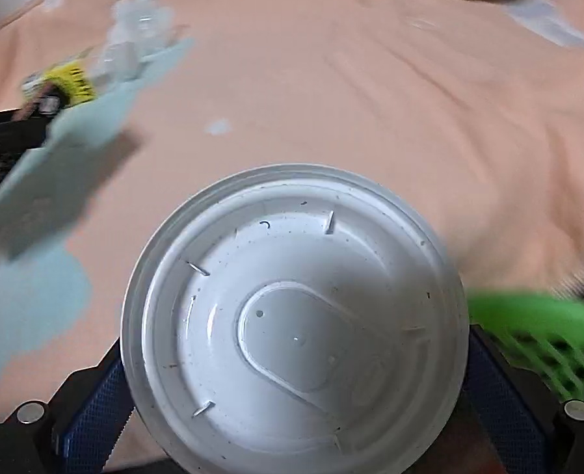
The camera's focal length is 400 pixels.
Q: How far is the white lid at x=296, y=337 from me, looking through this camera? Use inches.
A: About 3.9 in
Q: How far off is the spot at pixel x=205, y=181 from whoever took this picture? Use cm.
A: About 24.7 cm
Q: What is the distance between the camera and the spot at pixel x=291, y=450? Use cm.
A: About 9.3 cm
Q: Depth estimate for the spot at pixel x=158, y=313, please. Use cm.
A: About 9.9 cm
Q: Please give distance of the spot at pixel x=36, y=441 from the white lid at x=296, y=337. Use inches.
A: About 2.7 in
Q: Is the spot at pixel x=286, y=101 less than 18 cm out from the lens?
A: No
